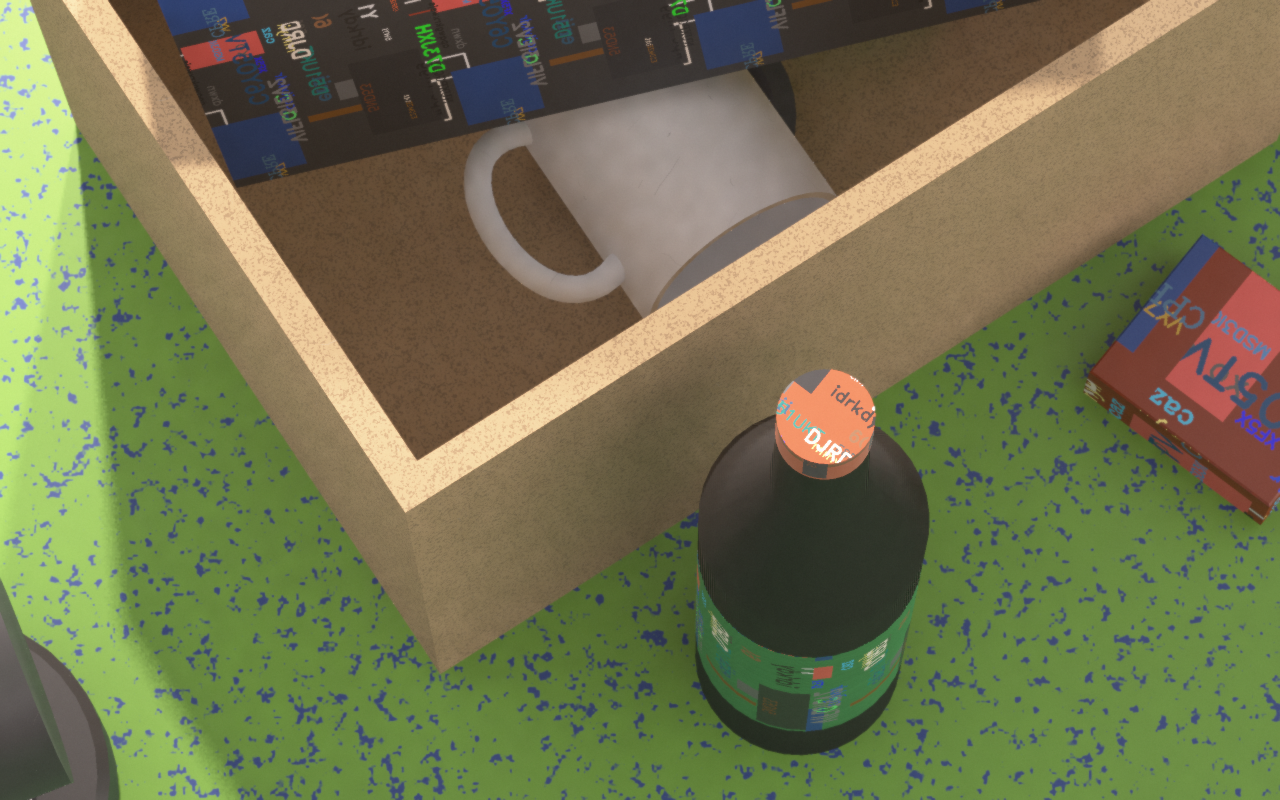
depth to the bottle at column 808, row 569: 1.38 m
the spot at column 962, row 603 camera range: 1.60 m
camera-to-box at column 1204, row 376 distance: 1.60 m
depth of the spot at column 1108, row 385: 1.60 m
